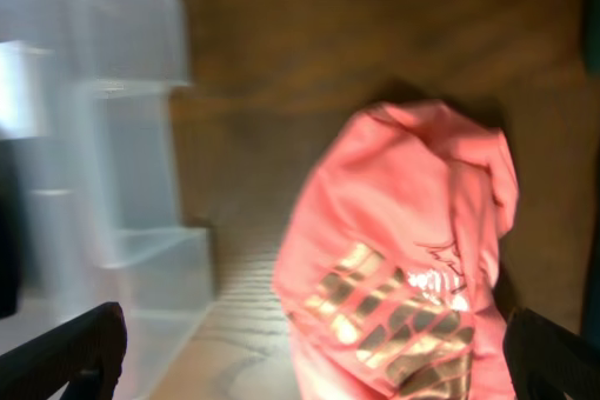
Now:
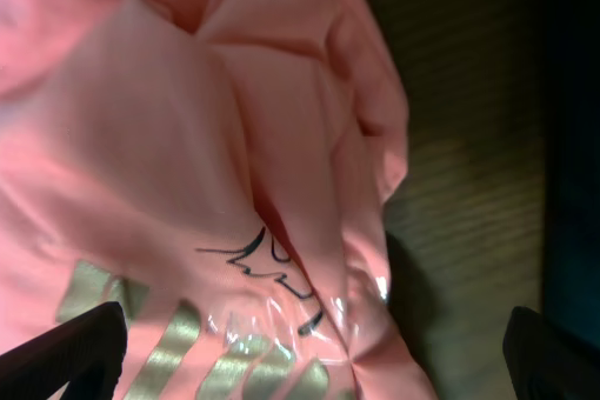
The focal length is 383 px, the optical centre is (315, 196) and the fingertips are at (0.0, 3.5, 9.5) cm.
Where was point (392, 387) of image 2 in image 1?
[491, 331]
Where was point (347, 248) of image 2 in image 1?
[480, 257]
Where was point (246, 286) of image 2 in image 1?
[432, 265]
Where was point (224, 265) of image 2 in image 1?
[426, 253]
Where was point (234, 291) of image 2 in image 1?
[426, 267]
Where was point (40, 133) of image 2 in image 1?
[367, 185]
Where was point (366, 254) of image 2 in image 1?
[488, 261]
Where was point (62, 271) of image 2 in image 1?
[350, 243]
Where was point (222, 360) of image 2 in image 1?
[408, 300]
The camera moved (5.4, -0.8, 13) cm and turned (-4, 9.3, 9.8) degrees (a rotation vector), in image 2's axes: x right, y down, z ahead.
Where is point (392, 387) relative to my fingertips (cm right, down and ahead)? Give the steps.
Match in image 1: (491, 331)
Lens distortion: small
Without the rotation = (491, 331) rotated by (4, -9.3, -9.8) degrees = (434, 270)
Shift in y = 270 - 387 = -117 px
Pixels from centre = 270 - 196 = 74 px
Depth = (focal length · move down - pixels from centre · move ahead) / shift = (383 · (-0.8) - 74 · 13) / (-117) = (-306.4 - 962) / (-117) = -1268.4 / (-117) = 10.8 cm
Right of the camera = (x - centre x) · depth / focal length = (392 - 315) · 10.8 / 383 = 2.2 cm
Down from the camera = (y - centre y) · depth / focal length = (387 - 196) · 10.8 / 383 = 5.4 cm
Offset = (right, down, depth) - fingertips = (2.2, 5.4, 10.8) - (0.0, 3.5, 9.5) = (2.2, 1.9, 1.3) cm
Between the fingers? no
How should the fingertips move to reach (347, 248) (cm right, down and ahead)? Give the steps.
Match in image 1: (480, 257)
Lens distortion: small
Without the rotation = (480, 257) rotated by (4, -9.3, -9.8) degrees = (415, 205)
Shift in x = 415 - 347 = 68 px
Pixels from centre = 415 - 315 = 100 px
Depth = (focal length · move right - pixels from centre · move ahead) / shift = (383 · 5.4 - 100 · 13) / 68 = (2068.2 - 1300) / 68 = 768.2 / 68 = 11.3 cm
Right of the camera = (x - centre x) · depth / focal length = (347 - 315) · 11.3 / 383 = 0.9 cm
Down from the camera = (y - centre y) · depth / focal length = (248 - 196) · 11.3 / 383 = 1.5 cm
Offset = (right, down, depth) - fingertips = (0.9, 1.5, 11.3) - (0.0, 3.5, 9.5) = (0.9, -2.0, 1.8) cm
Between the fingers? no
